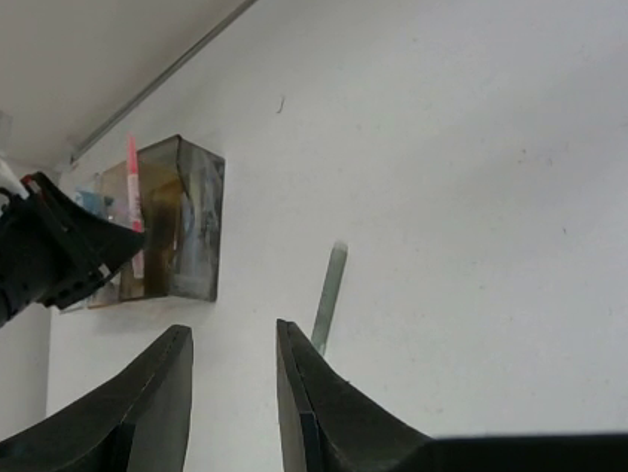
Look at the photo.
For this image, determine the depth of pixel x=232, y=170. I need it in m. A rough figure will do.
About 0.60 m.
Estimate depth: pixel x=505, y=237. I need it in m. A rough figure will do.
About 0.38 m.
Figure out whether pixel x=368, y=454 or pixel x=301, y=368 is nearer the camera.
Pixel x=368, y=454.
